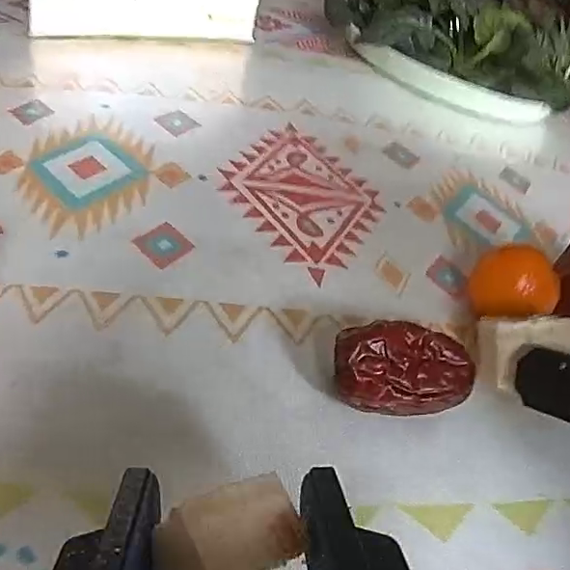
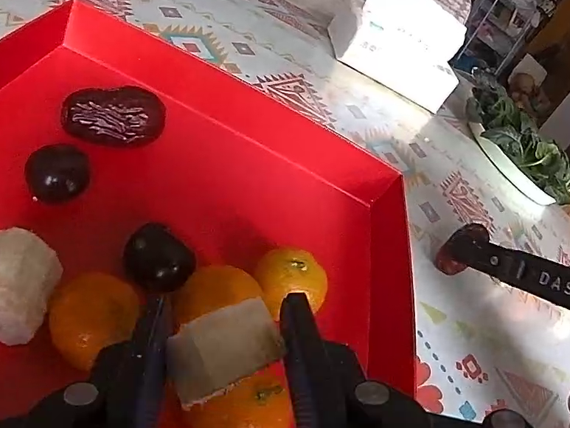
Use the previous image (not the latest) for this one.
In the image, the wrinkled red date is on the right.
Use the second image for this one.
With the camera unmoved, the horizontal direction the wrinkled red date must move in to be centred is right.
